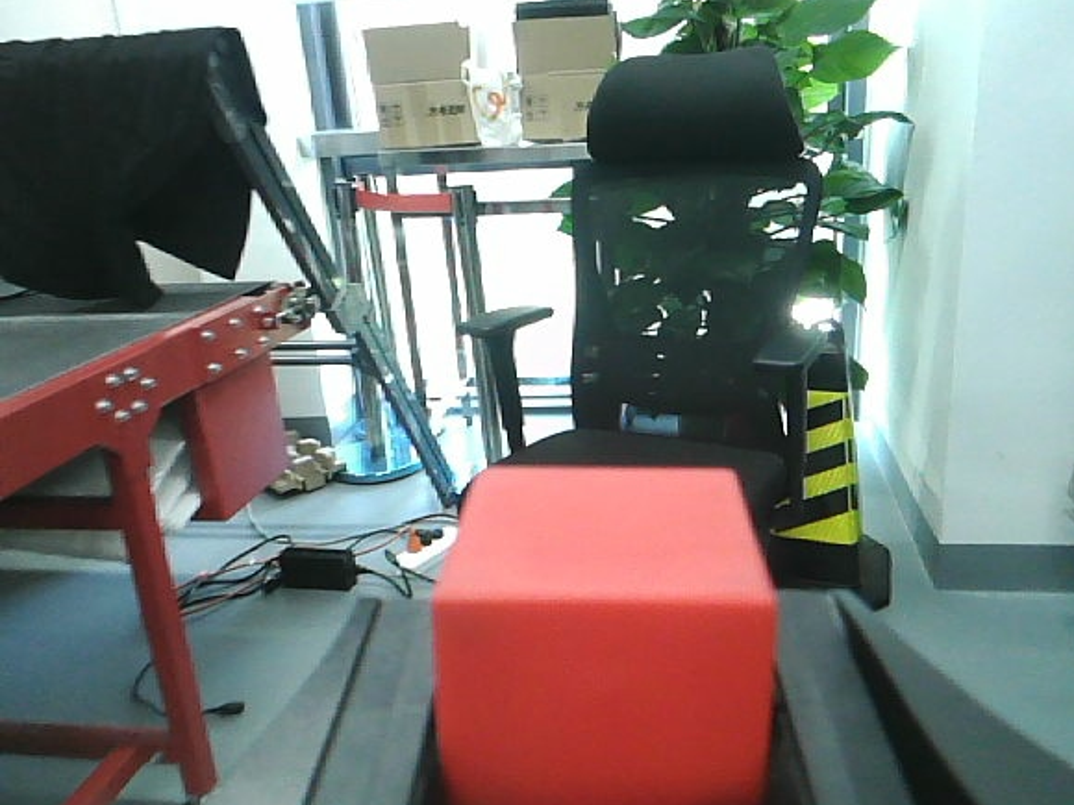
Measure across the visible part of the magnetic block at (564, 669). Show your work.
True span ≈ 3.0 cm
Edges: (435, 668), (775, 672)
Span in the image = √((775 − 435)² + (672 − 668)²) = 340 px
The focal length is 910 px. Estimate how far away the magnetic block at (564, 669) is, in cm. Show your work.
Distance = focal length × true span ÷ span in the image = 910 × 3.0 ÷ 340 = 8.0 cm
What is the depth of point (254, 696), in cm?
176.4
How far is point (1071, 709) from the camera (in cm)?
157.2
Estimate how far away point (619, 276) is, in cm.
173.9
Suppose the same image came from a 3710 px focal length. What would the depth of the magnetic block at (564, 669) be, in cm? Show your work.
Distance = focal length × true span ÷ span in the image = 3710 × 3.0 ÷ 340 = 32.7 cm
